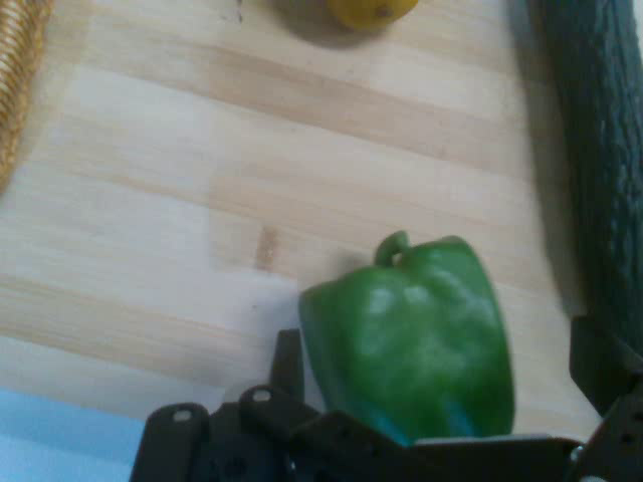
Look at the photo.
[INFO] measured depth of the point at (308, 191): 26.7 cm
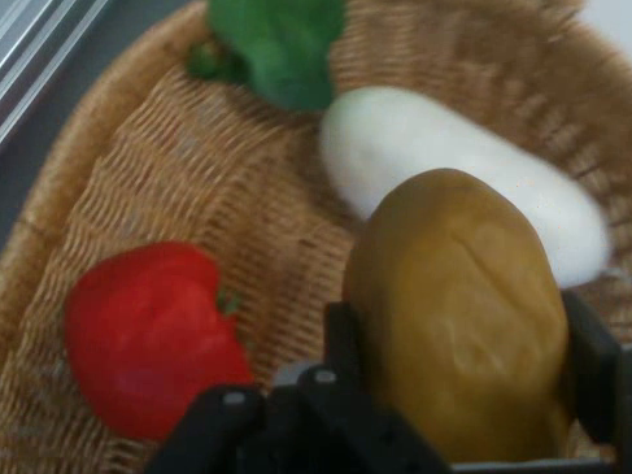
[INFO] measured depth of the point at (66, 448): 32.8 cm
